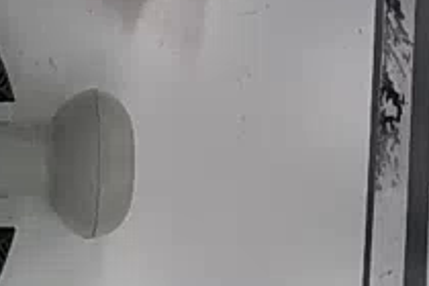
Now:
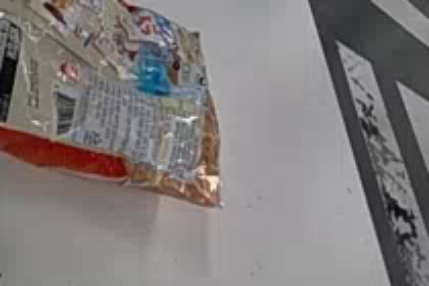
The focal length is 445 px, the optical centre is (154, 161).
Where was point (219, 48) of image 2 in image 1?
out of view
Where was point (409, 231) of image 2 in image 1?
[394, 115]
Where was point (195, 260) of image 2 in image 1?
[183, 49]
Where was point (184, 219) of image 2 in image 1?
[181, 4]
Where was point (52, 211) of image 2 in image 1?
out of view
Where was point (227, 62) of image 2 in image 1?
out of view
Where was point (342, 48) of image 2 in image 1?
out of view
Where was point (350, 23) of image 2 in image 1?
out of view
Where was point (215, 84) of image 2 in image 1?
out of view
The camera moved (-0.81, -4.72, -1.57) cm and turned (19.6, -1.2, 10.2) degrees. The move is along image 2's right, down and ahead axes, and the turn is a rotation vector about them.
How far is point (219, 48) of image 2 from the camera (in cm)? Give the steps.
Same point in image 1: out of view, so can't triangulate
Depth by eye ≈ 47.1 cm
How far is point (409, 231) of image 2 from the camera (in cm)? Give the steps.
Same point in image 1: (394, 115)
Lens distortion: small
Corrected for the turn = (394, 115) rotated by (-19.6, 1.2, -10.2) degrees = (409, 225)
Shift in y = 225 - 231 = -6 px, too small to triangulate
Depth by eye ≈ 230.7 cm
